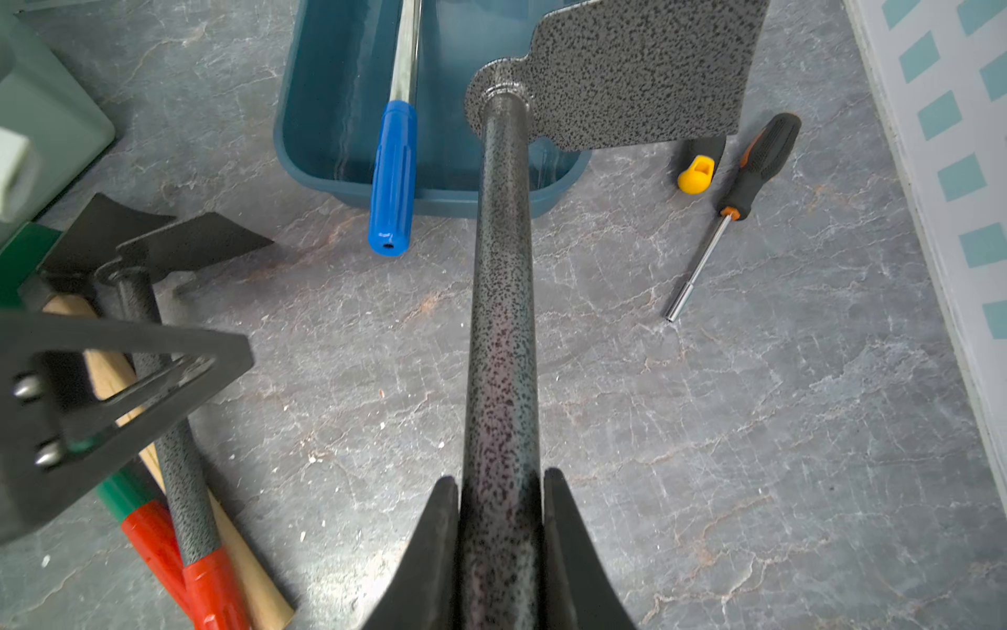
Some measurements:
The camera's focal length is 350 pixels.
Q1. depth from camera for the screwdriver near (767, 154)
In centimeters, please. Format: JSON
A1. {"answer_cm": 29.8}

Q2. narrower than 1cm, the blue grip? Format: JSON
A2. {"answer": false}

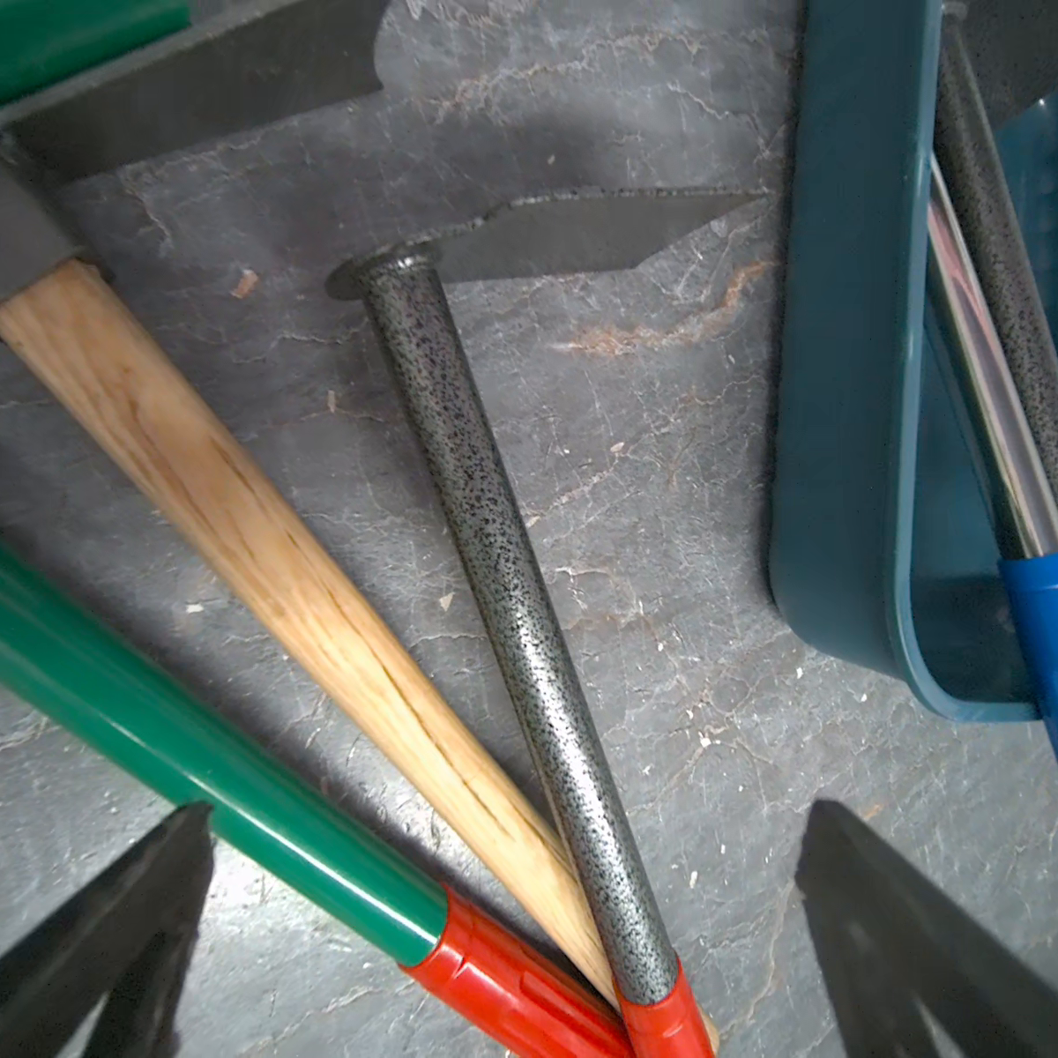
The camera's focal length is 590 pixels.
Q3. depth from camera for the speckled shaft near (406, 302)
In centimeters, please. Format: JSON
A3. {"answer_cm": 15.5}

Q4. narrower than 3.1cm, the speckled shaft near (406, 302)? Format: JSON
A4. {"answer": true}

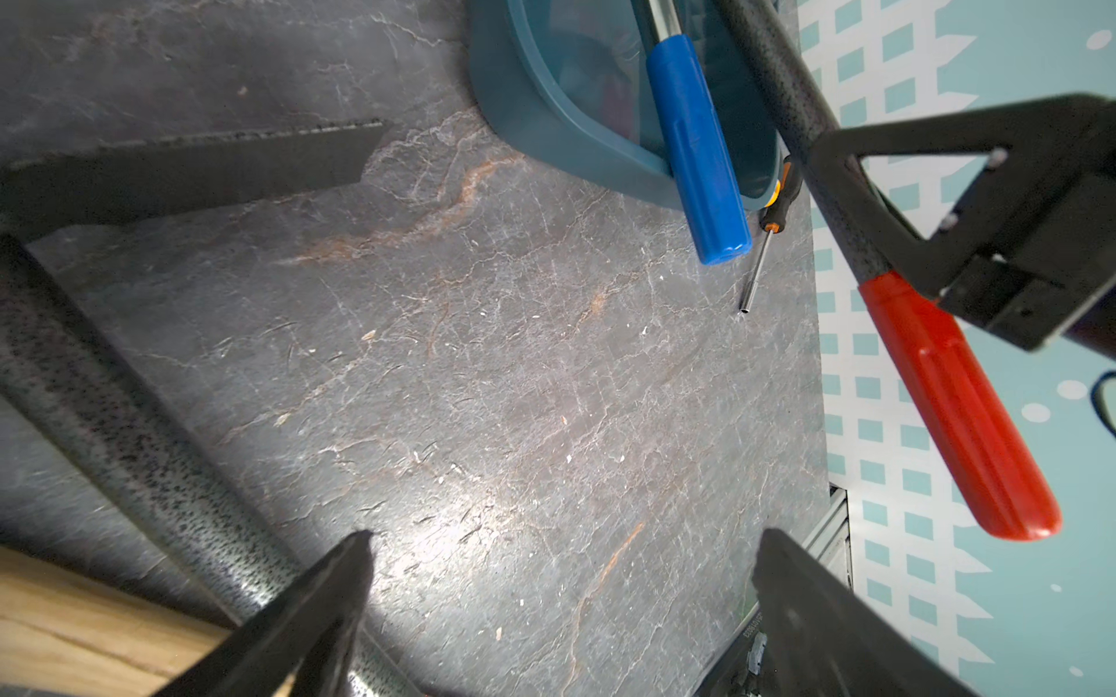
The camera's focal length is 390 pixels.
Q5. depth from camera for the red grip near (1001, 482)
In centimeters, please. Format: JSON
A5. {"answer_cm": 15.3}

